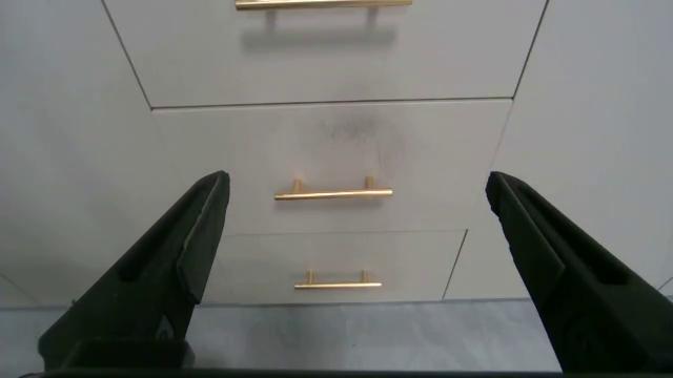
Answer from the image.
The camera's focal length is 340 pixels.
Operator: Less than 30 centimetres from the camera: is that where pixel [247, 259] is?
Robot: no
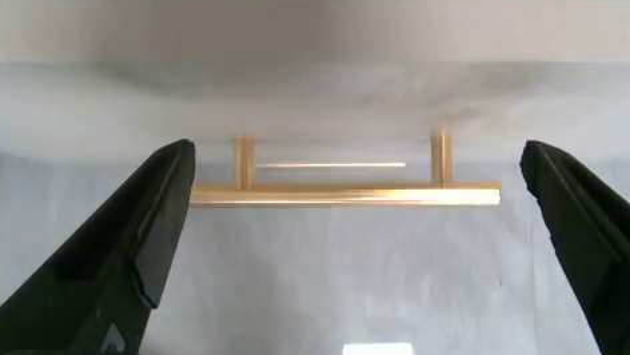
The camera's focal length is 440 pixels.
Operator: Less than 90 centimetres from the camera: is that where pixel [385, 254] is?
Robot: yes
